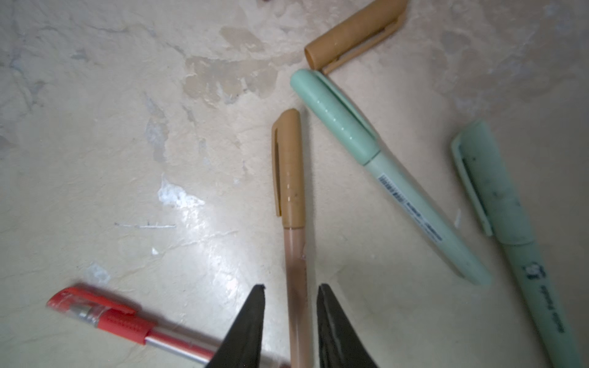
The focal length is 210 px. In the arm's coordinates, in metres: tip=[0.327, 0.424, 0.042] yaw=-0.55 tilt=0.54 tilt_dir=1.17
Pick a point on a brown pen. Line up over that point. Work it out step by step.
Brown pen: pixel (294, 254)
Going straight down, the gripper lands at: (291, 286)
Gap right in the picture ~ 0.002 m
Gap up in the picture ~ 0.015 m
Picture right, in the arm's axes = (cos(yaw), sin(yaw)) = (cos(-0.55), sin(-0.55)) = (0.853, -0.523)
Picture up, in the arm's axes = (-sin(yaw), cos(yaw)) = (0.523, 0.853)
Move = gap right * picture right + gap up * picture up = 0.002 * (0.853, -0.523) + 0.015 * (0.523, 0.853) = (0.010, 0.012) m
Goal = tip + move = (0.327, 0.424) + (0.010, 0.012) = (0.337, 0.436) m
Distance to move = sqrt(0.010**2 + 0.012**2) = 0.016 m
Lined up to begin with (within 0.02 m)? 0.016 < 0.02, so yes
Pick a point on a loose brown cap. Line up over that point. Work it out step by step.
Loose brown cap: pixel (353, 34)
Going straight down, the gripper lands at: (291, 286)
Gap right in the picture ~ 0.033 m
Gap up in the picture ~ 0.122 m
Picture right, in the arm's axes = (cos(yaw), sin(yaw)) = (cos(-0.55), sin(-0.55)) = (0.853, -0.523)
Picture up, in the arm's axes = (-sin(yaw), cos(yaw)) = (0.523, 0.853)
Move = gap right * picture right + gap up * picture up = 0.033 * (0.853, -0.523) + 0.122 * (0.523, 0.853) = (0.092, 0.087) m
Goal = tip + move = (0.327, 0.424) + (0.092, 0.087) = (0.419, 0.511) m
Distance to move = sqrt(0.092**2 + 0.087**2) = 0.127 m
Lined up to begin with (within 0.02 m)? 0.127 >= 0.02, so no
